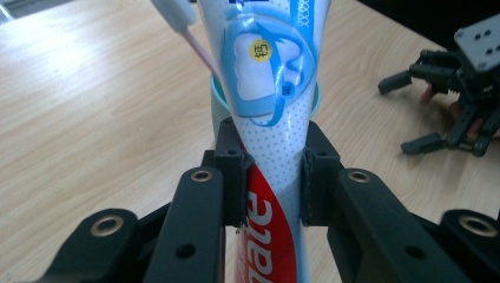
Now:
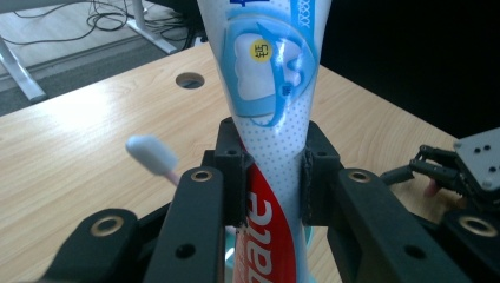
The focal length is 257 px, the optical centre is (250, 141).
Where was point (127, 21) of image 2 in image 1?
out of view
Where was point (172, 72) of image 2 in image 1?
out of view
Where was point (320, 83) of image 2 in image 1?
hidden
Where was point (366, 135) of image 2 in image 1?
[367, 49]
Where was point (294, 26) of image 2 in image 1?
moved
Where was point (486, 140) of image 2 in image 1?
[487, 26]
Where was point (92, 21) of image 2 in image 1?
out of view
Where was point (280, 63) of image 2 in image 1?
moved
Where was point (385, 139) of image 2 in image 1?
[386, 54]
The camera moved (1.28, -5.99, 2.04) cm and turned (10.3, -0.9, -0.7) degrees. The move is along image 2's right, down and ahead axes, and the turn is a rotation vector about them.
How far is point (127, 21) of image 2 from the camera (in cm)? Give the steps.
In image 1: out of view, so can't triangulate
Estimated depth ≈ 167.3 cm
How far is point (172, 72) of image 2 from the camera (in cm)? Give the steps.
In image 1: out of view, so can't triangulate
Estimated depth ≈ 44.7 cm
